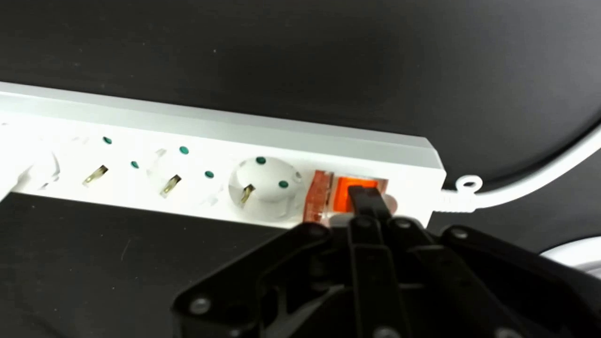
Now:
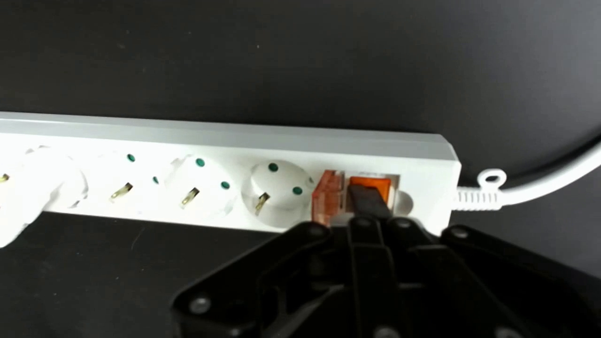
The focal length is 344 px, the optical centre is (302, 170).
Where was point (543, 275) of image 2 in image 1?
on the gripper
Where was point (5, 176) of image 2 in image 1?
out of view
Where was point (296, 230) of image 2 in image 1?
on the gripper
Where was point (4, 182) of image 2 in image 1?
out of view
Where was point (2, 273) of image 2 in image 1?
out of view
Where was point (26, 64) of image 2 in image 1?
out of view
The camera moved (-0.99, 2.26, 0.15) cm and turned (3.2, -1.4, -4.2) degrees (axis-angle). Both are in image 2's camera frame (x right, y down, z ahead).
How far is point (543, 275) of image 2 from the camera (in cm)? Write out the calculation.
Same point in image 1: it moves with the camera, so can't triangulate
Depth by eye ≈ 9.9 cm
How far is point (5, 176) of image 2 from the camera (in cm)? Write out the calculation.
Same point in image 1: out of view, so can't triangulate
Depth by eye ≈ 19.8 cm
